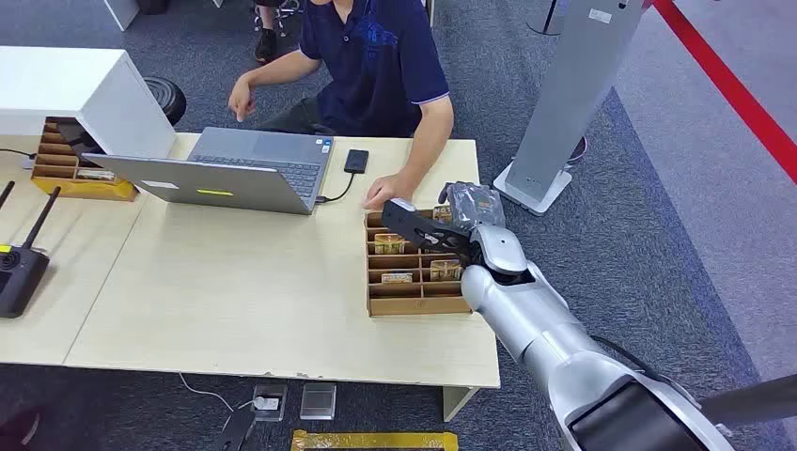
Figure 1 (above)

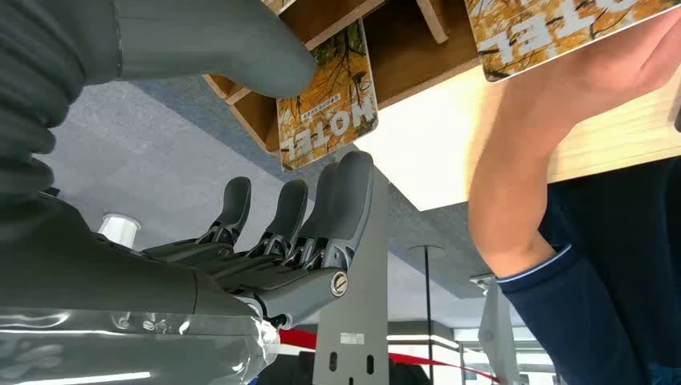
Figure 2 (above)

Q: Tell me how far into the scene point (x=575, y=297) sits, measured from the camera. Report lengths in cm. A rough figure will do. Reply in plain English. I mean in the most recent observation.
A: 37 cm from the camera.
